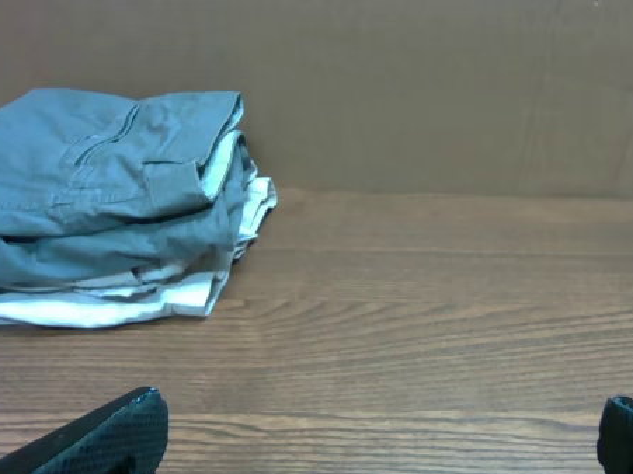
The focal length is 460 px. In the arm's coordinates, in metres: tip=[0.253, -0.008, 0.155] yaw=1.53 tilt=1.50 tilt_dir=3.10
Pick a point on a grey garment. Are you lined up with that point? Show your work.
Grey garment: at (73, 202)
Where the gripper would land if lowered straight down: below the image
Error right in the image ~ -0.229 m
Error up in the image ~ 0.245 m
Image right, in the arm's axes = (cos(yaw), sin(yaw)) = (cos(1.53), sin(1.53)) = (0.041, 0.999)
Image up, in the arm's axes = (-sin(yaw), cos(yaw)) = (-0.999, 0.041)
Move = error right * image right + error up * image up = -0.229 * (0.041, 0.999) + 0.245 * (-0.999, 0.041) = (-0.254, -0.219) m
Goal = tip + move = (0.253, -0.008) + (-0.254, -0.219) = (-0.001, -0.227) m
Length of the move = sqrt((-0.254)**2 + (-0.219)**2) = 0.335 m
Lined up (within 0.02 m)? 0.335 >= 0.02, so no
